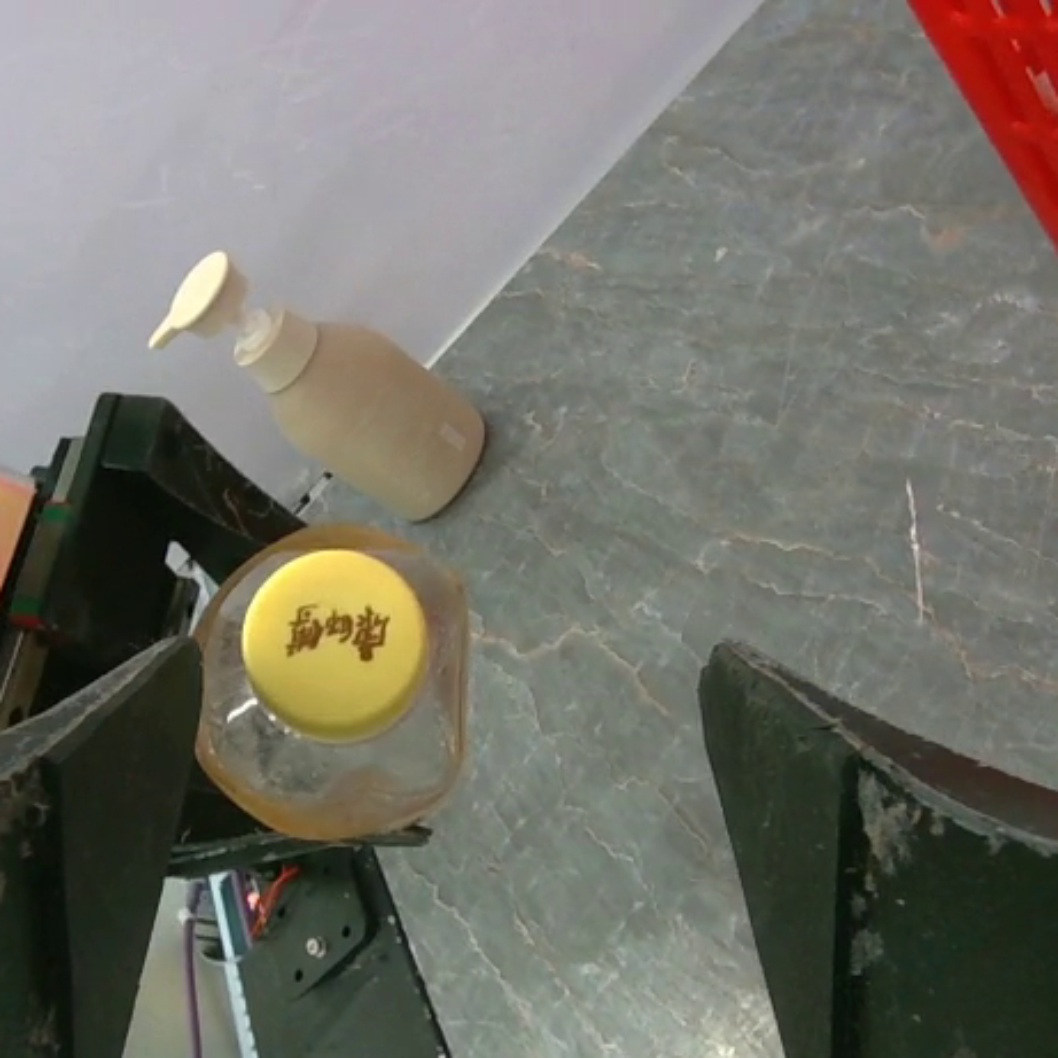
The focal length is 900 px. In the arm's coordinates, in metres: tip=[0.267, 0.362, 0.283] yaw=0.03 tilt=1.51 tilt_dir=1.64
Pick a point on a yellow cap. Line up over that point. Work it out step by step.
Yellow cap: at (336, 643)
Where the gripper would land: (449, 659)
Gap right in the picture ≈ -0.010 m
Gap up in the picture ≈ 0.000 m
Picture right, in the arm's axes = (cos(yaw), sin(yaw)) = (cos(0.03), sin(0.03)) = (1.000, 0.030)
Picture up, in the arm's axes = (-sin(yaw), cos(yaw)) = (-0.030, 1.000)
Move = gap right * picture right + gap up * picture up = -0.010 * (1.000, 0.030) + 0.000 * (-0.030, 1.000) = (-0.010, 0.000) m
New position = tip + move = (0.267, 0.362) + (-0.010, 0.000) = (0.257, 0.362) m
Length of the move = sqrt((-0.010)^2 + 0.000^2) = 0.010 m
Lined up already (within 0.02 m)? 0.010 < 0.02, so yes
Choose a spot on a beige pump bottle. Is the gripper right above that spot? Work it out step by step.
Beige pump bottle: at (352, 400)
Where the gripper would land: (449, 659)
Gap right in the picture ≈ -0.192 m
Gap up in the picture ≈ 0.299 m
Picture right, in the arm's axes = (cos(yaw), sin(yaw)) = (cos(0.03), sin(0.03)) = (1.000, 0.030)
Picture up, in the arm's axes = (-sin(yaw), cos(yaw)) = (-0.030, 1.000)
Move = gap right * picture right + gap up * picture up = -0.192 * (1.000, 0.030) + 0.299 * (-0.030, 1.000) = (-0.201, 0.293) m
New position = tip + move = (0.267, 0.362) + (-0.201, 0.293) = (0.066, 0.655) m
Length of the move = sqrt((-0.201)^2 + 0.293^2) = 0.355 m
Lined up (within 0.02 m)? 0.355 >= 0.02, so no
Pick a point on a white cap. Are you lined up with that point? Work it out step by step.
White cap: at (274, 343)
Where the gripper would land: (449, 659)
Gap right in the picture ≈ -0.200 m
Gap up in the picture ≈ 0.305 m
Picture right, in the arm's axes = (cos(yaw), sin(yaw)) = (cos(0.03), sin(0.03)) = (1.000, 0.030)
Picture up, in the arm's axes = (-sin(yaw), cos(yaw)) = (-0.030, 1.000)
Move = gap right * picture right + gap up * picture up = -0.200 * (1.000, 0.030) + 0.305 * (-0.030, 1.000) = (-0.209, 0.299) m
New position = tip + move = (0.267, 0.362) + (-0.209, 0.299) = (0.058, 0.661) m
Length of the move = sqrt((-0.209)^2 + 0.299^2) = 0.365 m
Lined up (within 0.02 m)? 0.365 >= 0.02, so no
